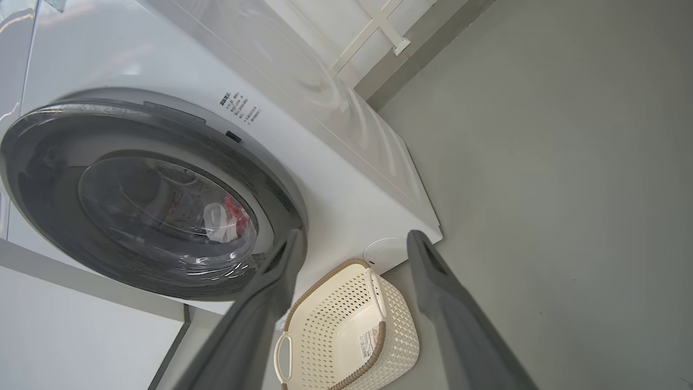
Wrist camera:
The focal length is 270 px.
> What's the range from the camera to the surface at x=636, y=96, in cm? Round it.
Approx. 42cm
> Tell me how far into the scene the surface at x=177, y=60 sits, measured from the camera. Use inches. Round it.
Approx. 12in
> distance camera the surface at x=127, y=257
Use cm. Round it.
Approx. 53cm
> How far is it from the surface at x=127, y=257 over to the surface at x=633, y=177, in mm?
Approx. 894mm
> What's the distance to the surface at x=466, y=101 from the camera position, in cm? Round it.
Approx. 73cm
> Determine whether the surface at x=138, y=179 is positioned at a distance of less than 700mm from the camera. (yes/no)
Yes
